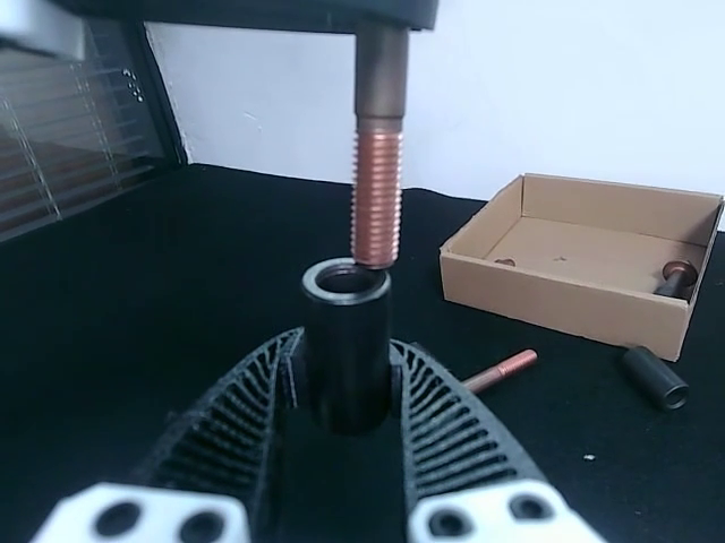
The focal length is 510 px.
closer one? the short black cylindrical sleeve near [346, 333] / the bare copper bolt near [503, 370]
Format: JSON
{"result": "short black cylindrical sleeve"}
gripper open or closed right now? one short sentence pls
It's closed on a dark cylindrical sleeve.
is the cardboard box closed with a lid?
No, its top is open.
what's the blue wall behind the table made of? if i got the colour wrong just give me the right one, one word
White
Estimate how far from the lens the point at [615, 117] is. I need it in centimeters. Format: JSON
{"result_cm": 41.6}
